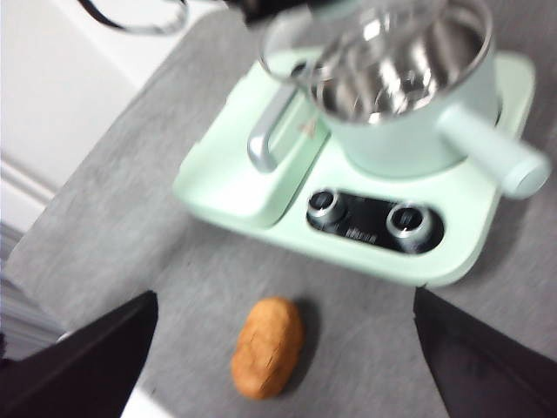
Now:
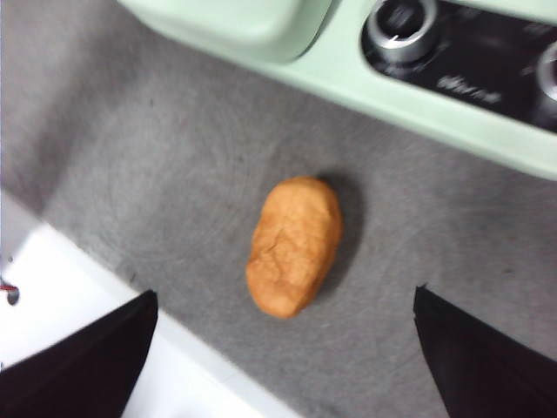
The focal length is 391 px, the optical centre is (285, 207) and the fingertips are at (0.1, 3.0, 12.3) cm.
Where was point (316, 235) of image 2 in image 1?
[278, 331]
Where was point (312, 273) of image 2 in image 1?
[275, 359]
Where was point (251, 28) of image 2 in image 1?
[247, 208]
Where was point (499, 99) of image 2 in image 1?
[376, 238]
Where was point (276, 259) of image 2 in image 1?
[251, 350]
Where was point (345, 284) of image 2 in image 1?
[305, 380]
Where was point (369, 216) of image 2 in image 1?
[322, 328]
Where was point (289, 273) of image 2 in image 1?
[259, 359]
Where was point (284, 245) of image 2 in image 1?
[257, 339]
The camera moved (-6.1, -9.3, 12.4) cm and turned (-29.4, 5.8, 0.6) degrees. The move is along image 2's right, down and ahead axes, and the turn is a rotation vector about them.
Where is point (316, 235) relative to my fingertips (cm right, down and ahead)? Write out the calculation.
Match in image 1: (278, 331)
Lens distortion: small
Without the rotation = (278, 331) rotated by (29.4, -5.8, -0.6) degrees = (238, 126)
Disparity in y = 126 - 235 = -109 px
Pixels from centre = 126 - 207 = -81 px
Depth = (focal length · move down - pixels from centre · move ahead) / disparity = (391 · (-9.3) - (-81) · 12.4) / (-109) = (-3636.3 - (-1004.4)) / (-109) = -2631.9 / (-109) = 24.1 cm
Right of the camera = (x - centre x) · depth / focal length = (316 - 285) · 24.1 / 391 = 1.9 cm
Down from the camera = (y - centre y) · depth / focal length = (235 - 207) · 24.1 / 391 = 1.7 cm
Offset = (right, down, depth) - fingertips = (1.9, 1.7, 24.1) - (0.1, 3.0, 12.3) = (1.8, -1.3, 11.8) cm
Would closing now pinch that exact spot? no
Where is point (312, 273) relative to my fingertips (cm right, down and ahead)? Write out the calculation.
Match in image 1: (275, 359)
Lens distortion: small
Without the rotation = (275, 359) rotated by (29.4, -5.8, -0.6) degrees = (237, 151)
Disparity in y = 151 - 273 = -122 px
Pixels from centre = 151 - 207 = -56 px
Depth = (focal length · move down - pixels from centre · move ahead) / disparity = (391 · (-9.3) - (-56) · 12.4) / (-122) = (-3636.3 - (-694.4)) / (-122) = -2941.9 / (-122) = 24.1 cm
Right of the camera = (x - centre x) · depth / focal length = (312 - 285) · 24.1 / 391 = 1.7 cm
Down from the camera = (y - centre y) · depth / focal length = (273 - 207) · 24.1 / 391 = 4.1 cm
Offset = (right, down, depth) - fingertips = (1.7, 4.1, 24.1) - (0.1, 3.0, 12.3) = (1.6, 1.1, 11.8) cm
Would closing now pinch that exact spot? no
